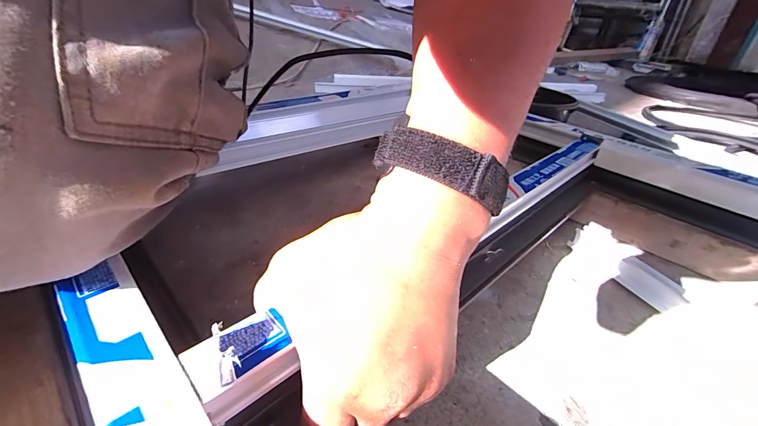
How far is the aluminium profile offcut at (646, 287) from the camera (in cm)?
34.5
